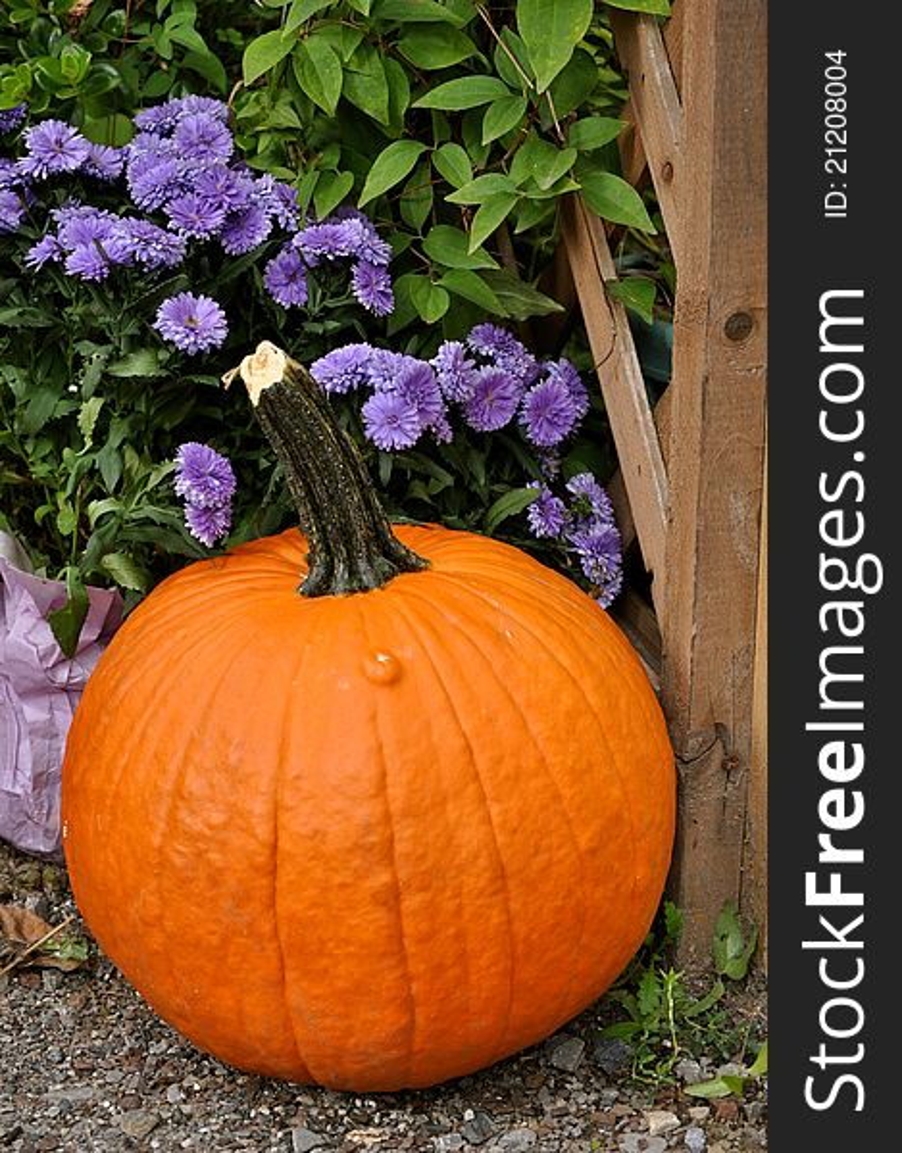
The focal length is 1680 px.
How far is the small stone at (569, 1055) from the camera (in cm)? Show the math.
Edge pixels: (570, 1037), (570, 1073)
Physical size ≈ 4.8 cm
Size in the image = 1073 − 1037 = 36 px
Distance from the camera = focal length × physical size ÷ size in the image = 1680 × 4.8 ÷ 36 = 224.0 cm
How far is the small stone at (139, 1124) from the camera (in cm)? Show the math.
Edge pixels: (119, 1123), (160, 1123)
Physical size ≈ 5.3 cm
Size in the image = 160 − 119 = 41 px
Distance from the camera = focal length × physical size ÷ size in the image = 1680 × 5.3 ÷ 41 = 217.2 cm
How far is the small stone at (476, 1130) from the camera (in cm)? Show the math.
Edge pixels: (477, 1112), (477, 1145)
Physical size ≈ 4.3 cm
Size in the image = 1145 − 1112 = 33 px
Distance from the camera = focal length × physical size ÷ size in the image = 1680 × 4.3 ÷ 33 = 218.9 cm
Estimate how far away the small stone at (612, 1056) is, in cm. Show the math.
Edge pixels: (592, 1056), (631, 1056)
Physical size ≈ 5.4 cm
Size in the image = 631 − 592 = 39 px
Distance from the camera = focal length × physical size ÷ size in the image = 1680 × 5.4 ÷ 39 = 232.6 cm
